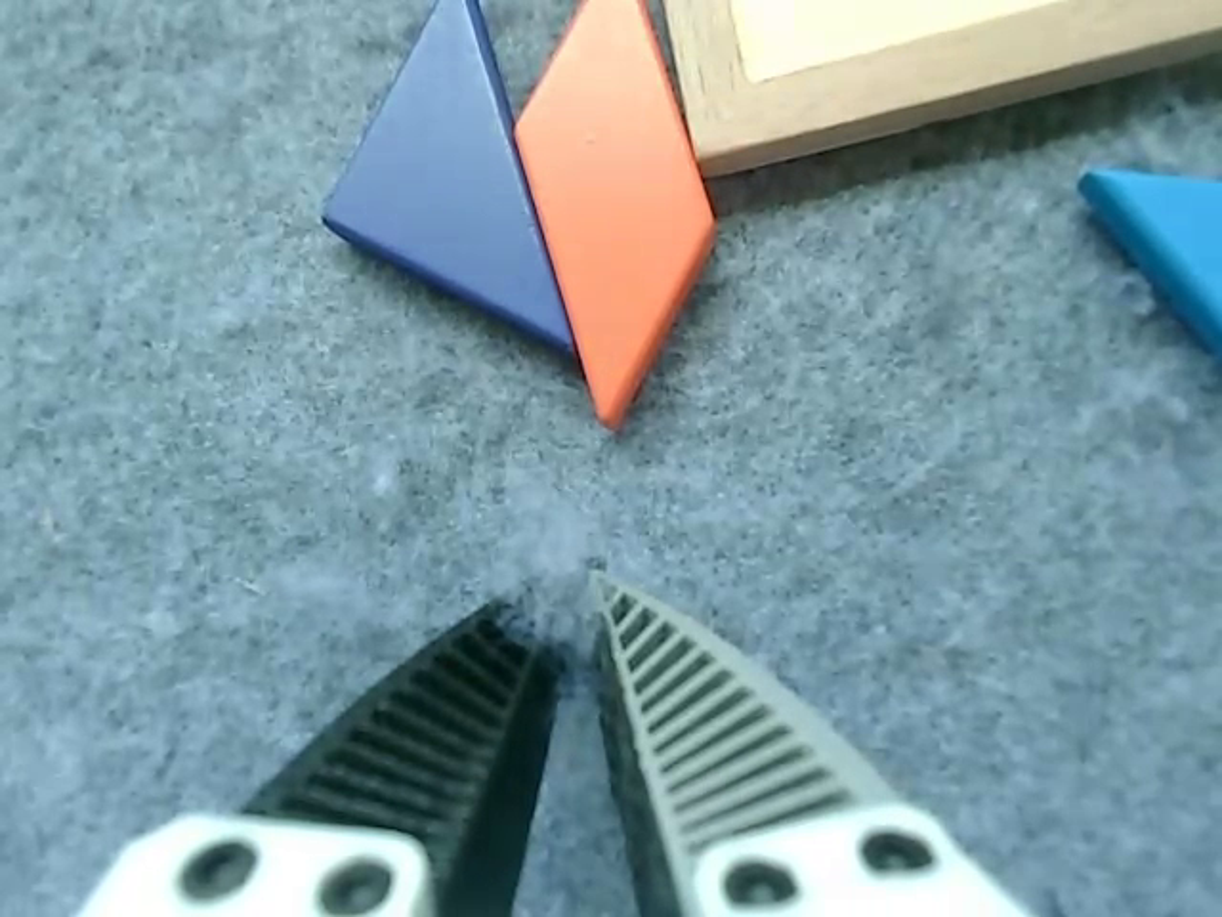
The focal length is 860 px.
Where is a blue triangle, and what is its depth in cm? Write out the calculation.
Location: (430, 195)
Endpoints: (327, 224), (522, 171)
Span in pixels = √((522 - 327)² + (224 - 171)²) = 202 px
Physical span ≈ 3.3 cm
Distance from the camera = focal length · physical span / span in pixels = 860 · 3.3 / 202 = 14.0 cm
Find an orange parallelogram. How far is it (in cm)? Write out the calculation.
Location: (621, 201)
Endpoints: (544, 230), (702, 184)
Span in pixels = √((702 - 544)² + (230 - 184)²) = 165 px
Physical span ≈ 2.5 cm
Distance from the camera = focal length · physical span / span in pixels = 860 · 2.5 / 165 = 13.0 cm
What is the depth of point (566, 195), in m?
0.13
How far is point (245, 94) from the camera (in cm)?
15.4
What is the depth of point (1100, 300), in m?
0.13
